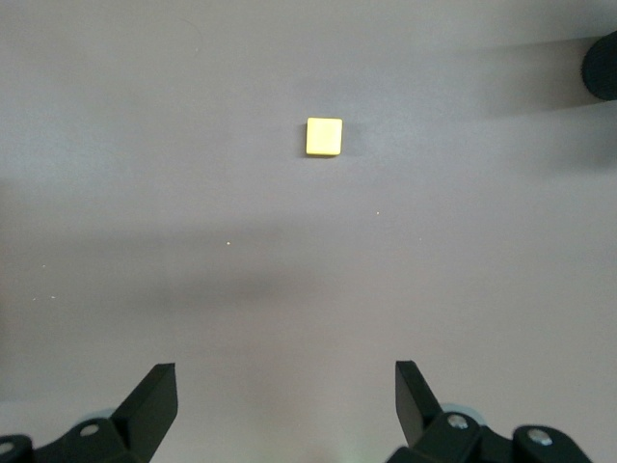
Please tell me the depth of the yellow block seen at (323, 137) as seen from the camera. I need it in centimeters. It's about 53 cm away.
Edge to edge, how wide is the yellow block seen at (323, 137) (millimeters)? About 51 mm across.
